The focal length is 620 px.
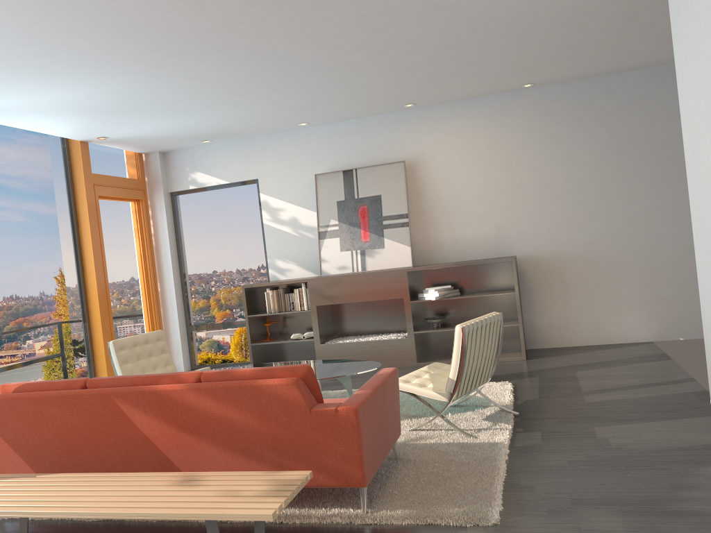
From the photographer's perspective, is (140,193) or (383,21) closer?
(383,21)

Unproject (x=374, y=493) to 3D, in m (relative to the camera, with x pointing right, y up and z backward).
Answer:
(0.11, -1.33, -3.51)

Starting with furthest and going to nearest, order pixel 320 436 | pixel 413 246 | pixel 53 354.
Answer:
pixel 413 246 → pixel 53 354 → pixel 320 436

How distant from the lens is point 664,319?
711 cm

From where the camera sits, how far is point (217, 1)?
4017mm

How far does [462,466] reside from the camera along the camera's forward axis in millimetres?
3792

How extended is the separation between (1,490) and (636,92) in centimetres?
712

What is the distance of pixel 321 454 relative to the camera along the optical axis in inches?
127

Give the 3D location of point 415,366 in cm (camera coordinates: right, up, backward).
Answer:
(71, -124, -725)

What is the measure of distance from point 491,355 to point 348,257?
331 centimetres

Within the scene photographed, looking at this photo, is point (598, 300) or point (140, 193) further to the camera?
point (140, 193)

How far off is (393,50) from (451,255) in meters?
3.07

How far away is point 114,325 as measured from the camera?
791 centimetres

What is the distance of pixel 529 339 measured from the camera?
754 centimetres

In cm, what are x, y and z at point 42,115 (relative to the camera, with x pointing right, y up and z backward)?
(-317, 147, -622)

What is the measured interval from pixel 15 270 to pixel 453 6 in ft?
17.1

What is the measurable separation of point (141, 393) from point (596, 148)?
233 inches

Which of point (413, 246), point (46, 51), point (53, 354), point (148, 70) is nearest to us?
point (46, 51)

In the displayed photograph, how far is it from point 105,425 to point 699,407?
4.09 m

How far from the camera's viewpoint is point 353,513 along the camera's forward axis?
328 centimetres

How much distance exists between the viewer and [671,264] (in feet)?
23.2

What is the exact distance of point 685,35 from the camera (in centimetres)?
355

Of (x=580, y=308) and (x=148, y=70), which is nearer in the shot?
(x=148, y=70)
